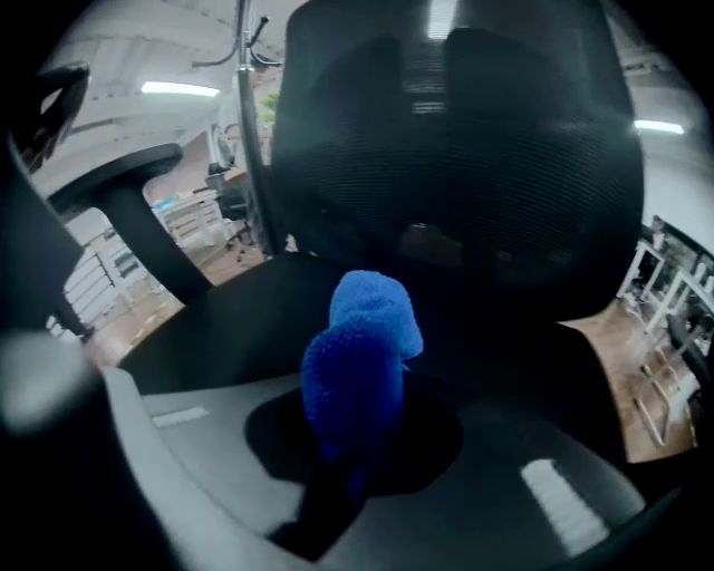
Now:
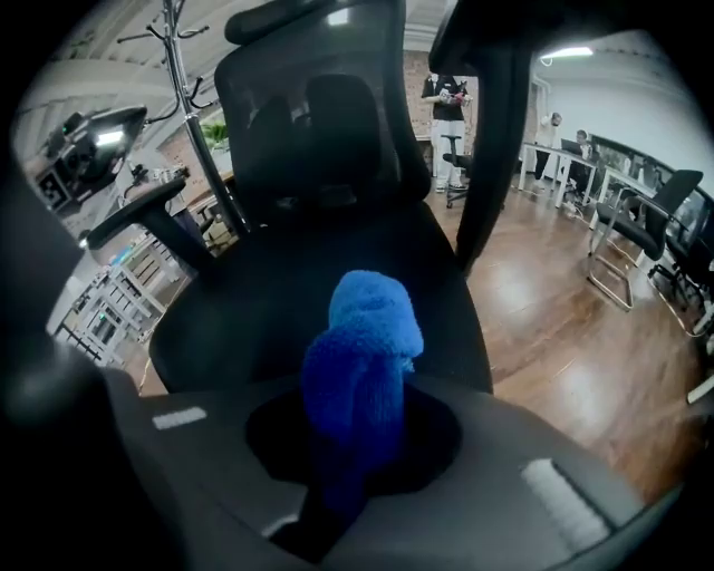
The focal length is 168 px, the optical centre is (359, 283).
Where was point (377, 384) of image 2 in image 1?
on the gripper
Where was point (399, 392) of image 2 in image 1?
on the gripper
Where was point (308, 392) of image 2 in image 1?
on the gripper
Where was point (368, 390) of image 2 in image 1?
on the gripper
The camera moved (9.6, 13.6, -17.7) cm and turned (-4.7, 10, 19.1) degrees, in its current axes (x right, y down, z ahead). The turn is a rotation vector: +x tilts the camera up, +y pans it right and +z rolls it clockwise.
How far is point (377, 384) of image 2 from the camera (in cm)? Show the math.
In image 1: it moves with the camera, so can't triangulate
Depth by eye ≈ 6.3 cm
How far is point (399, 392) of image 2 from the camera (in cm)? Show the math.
In image 1: it moves with the camera, so can't triangulate
Depth by eye ≈ 6.5 cm
